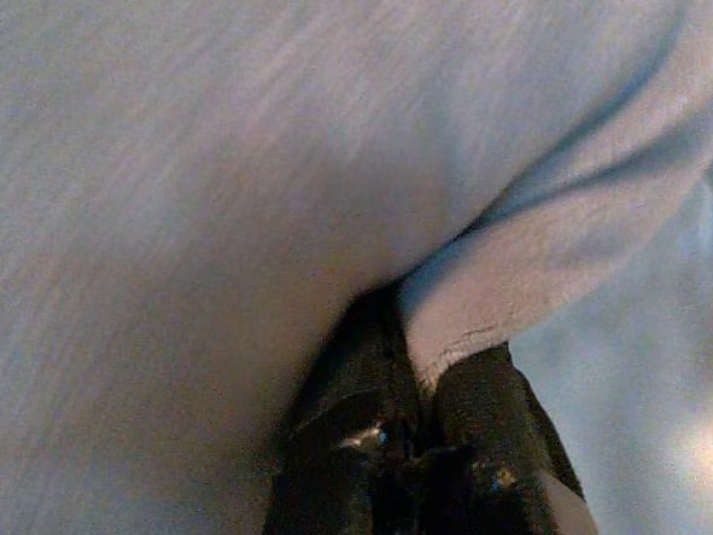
the point at (618,226) camera depth: 7.2 cm
the point at (448,203) z-depth: 6.8 cm
estimated depth of the point at (433,234): 7.1 cm
the point at (157,448) camera range: 6.2 cm
estimated depth of the point at (181,324): 5.9 cm
the point at (508,77) camera distance: 6.3 cm
